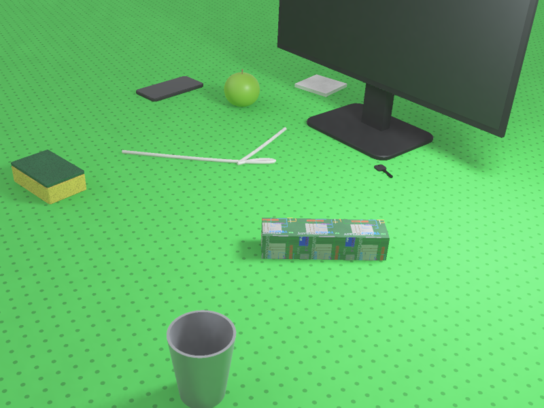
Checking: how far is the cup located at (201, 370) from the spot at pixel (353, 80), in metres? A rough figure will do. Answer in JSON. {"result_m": 1.1}
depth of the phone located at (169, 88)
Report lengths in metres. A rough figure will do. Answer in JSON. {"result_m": 1.5}
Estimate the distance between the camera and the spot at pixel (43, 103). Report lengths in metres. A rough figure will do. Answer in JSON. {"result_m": 1.4}
